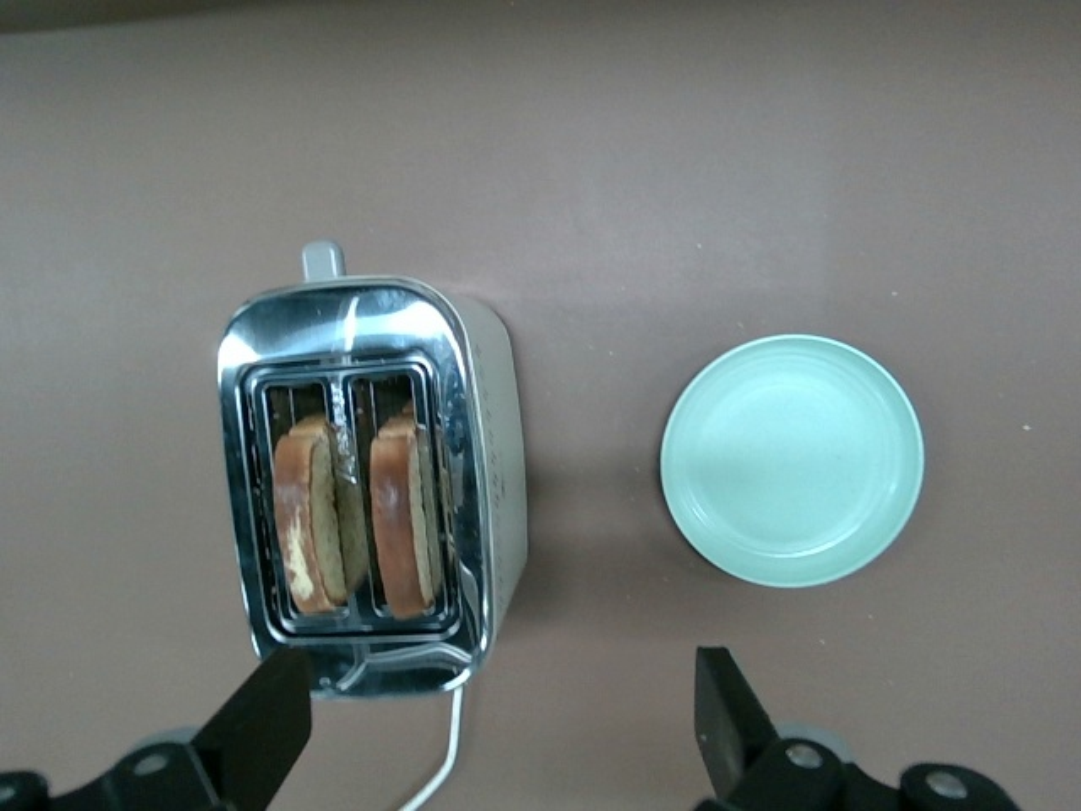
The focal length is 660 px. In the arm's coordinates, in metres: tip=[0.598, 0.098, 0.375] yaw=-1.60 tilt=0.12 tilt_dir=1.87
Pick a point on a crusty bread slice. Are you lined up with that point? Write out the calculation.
Crusty bread slice: at (399, 477)
Spot straight below the gripper: (585, 429)
Error right in the image ~ -0.083 m
Error up in the image ~ 0.010 m, after correcting for the viewing angle (in raw pixels, the point is below the landing spot)
Image right, in the arm's axes = (cos(yaw), sin(yaw)) = (cos(-1.60), sin(-1.60)) = (-0.029, -1.000)
Image up, in the arm's axes = (-sin(yaw), cos(yaw)) = (1.000, -0.029)
Move = error right * image right + error up * image up = -0.083 * (-0.029, -1.000) + 0.010 * (1.000, -0.029) = (0.012, 0.083) m
Goal = tip + move = (0.598, 0.098) + (0.012, 0.083) = (0.610, 0.181) m
Distance to move = sqrt(0.012**2 + 0.083**2) = 0.084 m
Lined up (within 0.02 m)? 0.084 >= 0.02, so no
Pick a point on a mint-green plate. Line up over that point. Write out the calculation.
Mint-green plate: at (794, 443)
Spot straight below the gripper: (585, 429)
Error right in the image ~ 0.166 m
Error up in the image ~ -0.010 m
Image right, in the arm's axes = (cos(yaw), sin(yaw)) = (cos(-1.60), sin(-1.60)) = (-0.029, -1.000)
Image up, in the arm's axes = (-sin(yaw), cos(yaw)) = (1.000, -0.029)
Move = error right * image right + error up * image up = 0.166 * (-0.029, -1.000) + (-0.010) * (1.000, -0.029) = (-0.015, -0.166) m
Goal = tip + move = (0.598, 0.098) + (-0.015, -0.166) = (0.583, -0.068) m
Distance to move = sqrt((-0.015)**2 + (-0.166)**2) = 0.167 m
Lined up to begin with (within 0.02 m)? 0.167 >= 0.02, so no
